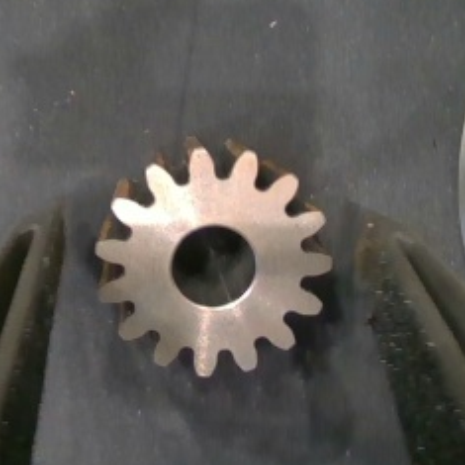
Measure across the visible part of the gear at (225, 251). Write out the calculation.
Real span ~ 4.2 cm
Opposite edges: (123, 317), (302, 203)
Span in the image = sqrt((302 - 123)**2 + (317 - 203)**2) = 212 px
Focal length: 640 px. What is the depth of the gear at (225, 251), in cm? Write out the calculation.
Distance from the camera = focal length * real span / span in the image = 640 * 4.2 / 212 = 12.7 cm
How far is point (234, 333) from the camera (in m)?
0.125
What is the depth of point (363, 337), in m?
0.144
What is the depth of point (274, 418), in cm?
14.9
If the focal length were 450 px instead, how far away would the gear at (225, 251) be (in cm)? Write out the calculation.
Distance from the camera = focal length * real span / span in the image = 450 * 4.2 / 212 = 8.9 cm
